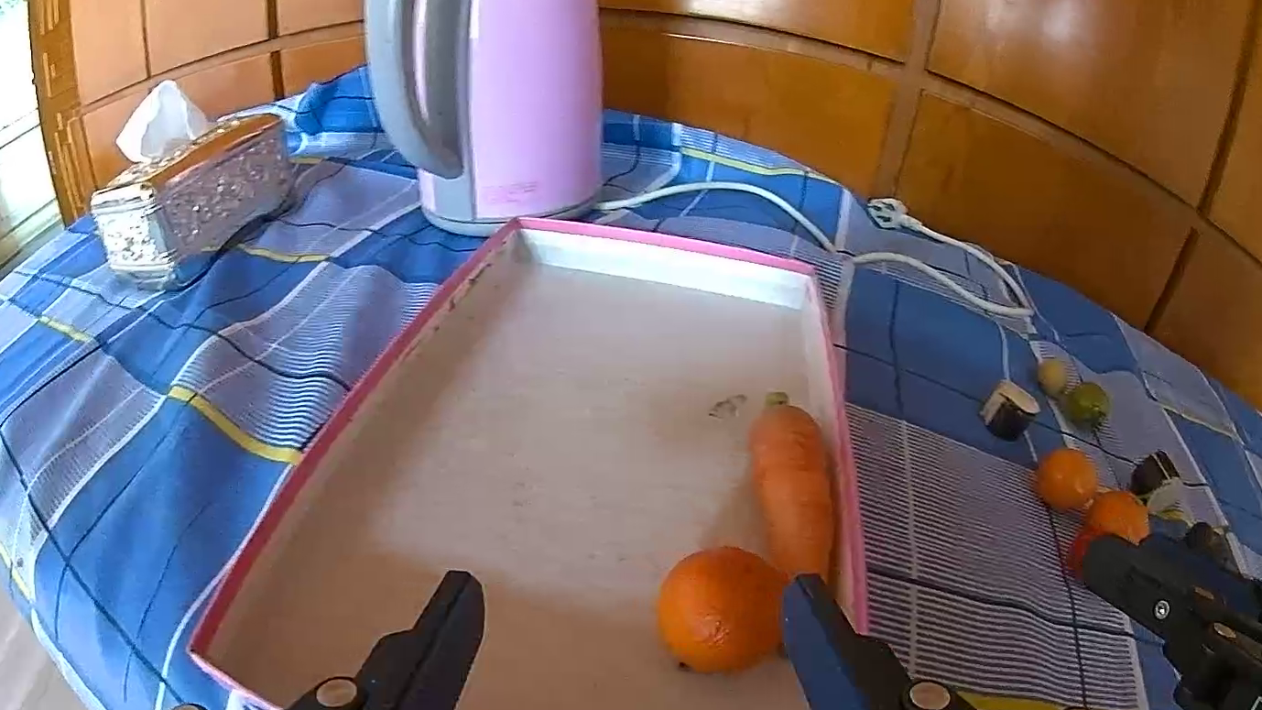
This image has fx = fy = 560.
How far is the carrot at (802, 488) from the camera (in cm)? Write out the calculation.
Physical span: about 2.9 cm
Opposite edges: (753, 492), (835, 486)
Span in the image = sqrt((835 - 753)^2 + (492 - 486)^2) = 82 px
Depth = focal length * physical span / span in the image = 560 * 2.9 / 82 = 19.8 cm
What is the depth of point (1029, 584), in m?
0.197
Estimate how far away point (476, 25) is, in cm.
26.8
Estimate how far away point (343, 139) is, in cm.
53.8
